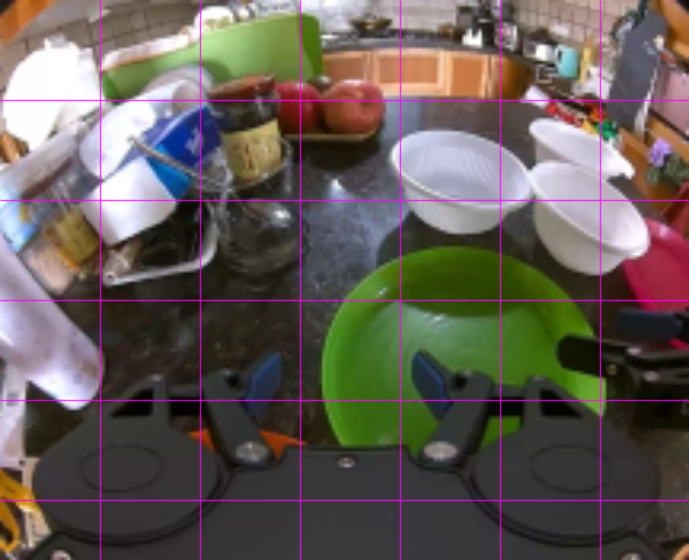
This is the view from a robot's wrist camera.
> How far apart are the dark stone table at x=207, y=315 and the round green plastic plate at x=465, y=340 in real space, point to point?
About 18.9 centimetres
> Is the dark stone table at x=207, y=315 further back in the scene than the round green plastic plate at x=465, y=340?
Yes
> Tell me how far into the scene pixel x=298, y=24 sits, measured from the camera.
About 37.7 centimetres
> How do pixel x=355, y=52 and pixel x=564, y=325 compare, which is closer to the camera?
Pixel x=564, y=325
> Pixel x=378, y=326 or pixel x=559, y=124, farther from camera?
Pixel x=559, y=124
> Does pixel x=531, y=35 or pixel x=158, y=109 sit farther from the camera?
Pixel x=531, y=35
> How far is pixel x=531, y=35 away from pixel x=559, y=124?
About 223.9 centimetres
